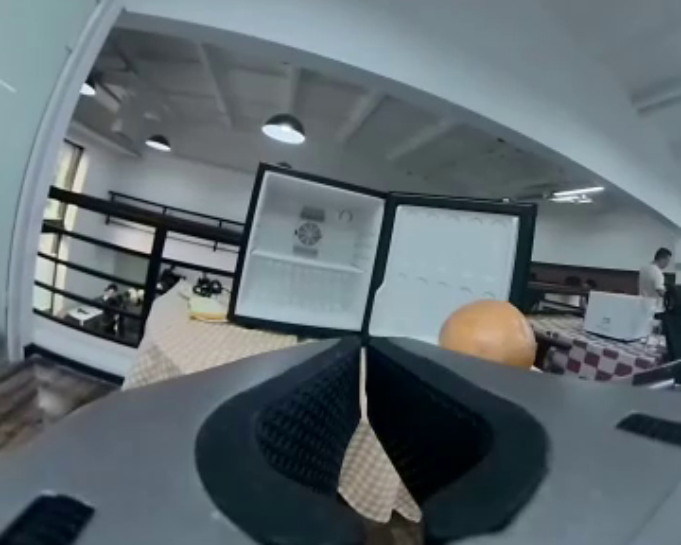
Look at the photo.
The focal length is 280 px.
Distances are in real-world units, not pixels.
dist the spot at pixel x=411, y=298 to the spot at pixel x=613, y=299 - 149 centimetres
the spot at pixel x=333, y=320 z distance from camera - 94 centimetres
the spot at pixel x=613, y=299 distance from viewpoint - 131 centimetres
camera range to the spot at pixel x=411, y=298 - 80 centimetres
the spot at pixel x=545, y=133 depth (from camera) - 197 centimetres
